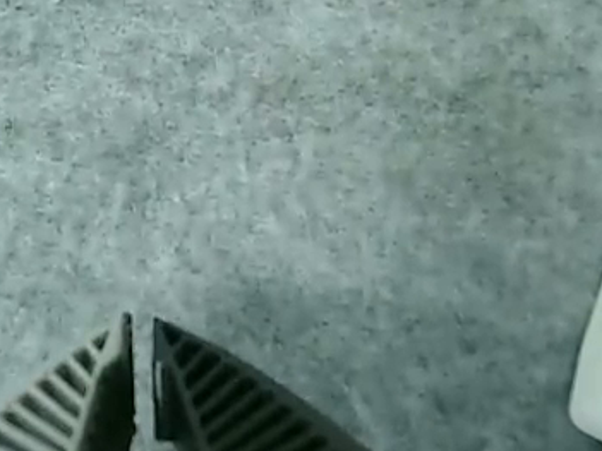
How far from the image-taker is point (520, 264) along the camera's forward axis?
17.4cm

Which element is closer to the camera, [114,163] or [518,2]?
[114,163]

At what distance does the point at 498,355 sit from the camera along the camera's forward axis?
168 mm

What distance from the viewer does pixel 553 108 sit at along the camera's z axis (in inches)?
7.32

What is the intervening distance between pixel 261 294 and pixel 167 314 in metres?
0.021

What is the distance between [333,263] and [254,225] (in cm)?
1.9

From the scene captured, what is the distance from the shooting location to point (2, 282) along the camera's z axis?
16.1 cm

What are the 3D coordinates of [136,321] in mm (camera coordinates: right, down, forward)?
(-35, 20, 162)

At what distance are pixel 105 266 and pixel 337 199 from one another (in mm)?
53

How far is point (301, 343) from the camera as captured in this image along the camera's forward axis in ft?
0.539

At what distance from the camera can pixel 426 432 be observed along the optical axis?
0.162 metres

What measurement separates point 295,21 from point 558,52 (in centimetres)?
6.2

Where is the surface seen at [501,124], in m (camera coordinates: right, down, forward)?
(0.046, -0.023, 0.183)

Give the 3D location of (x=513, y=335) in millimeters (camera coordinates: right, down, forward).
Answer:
(44, 23, 170)

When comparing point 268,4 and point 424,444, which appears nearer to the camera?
point 424,444

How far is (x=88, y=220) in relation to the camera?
0.167m

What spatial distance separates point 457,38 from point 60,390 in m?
0.129

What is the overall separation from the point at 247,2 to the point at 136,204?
0.058m

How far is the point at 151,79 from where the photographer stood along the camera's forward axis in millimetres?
178

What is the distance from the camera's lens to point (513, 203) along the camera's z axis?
0.178 m

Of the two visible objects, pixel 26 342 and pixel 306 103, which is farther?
pixel 306 103
